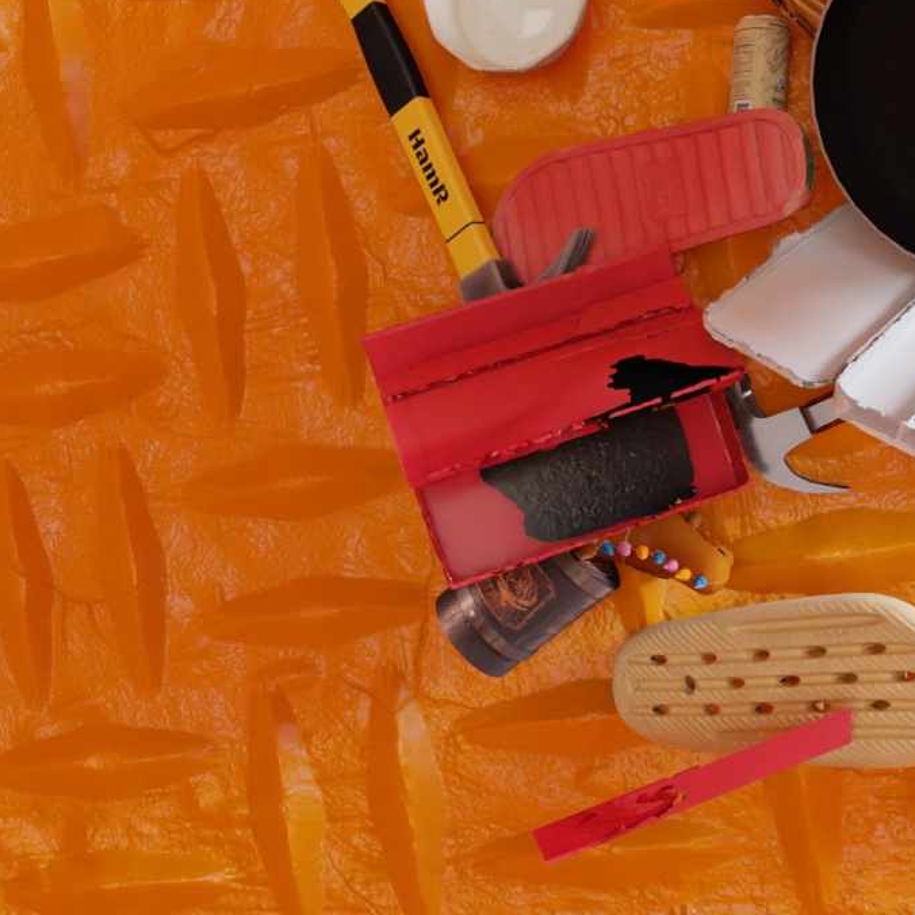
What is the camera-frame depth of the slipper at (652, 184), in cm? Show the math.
Opposite edges: (491, 226), (813, 159)
Real size across the line of sight: about 22.7 cm
Size in the image = sqrt((813 - 491)^2 + (226 - 159)^2) = 329 px
Focal length: about 1240 px
Distance = focal length * real size / size in the image = 1240 * 22.7 / 329 = 85.6 cm
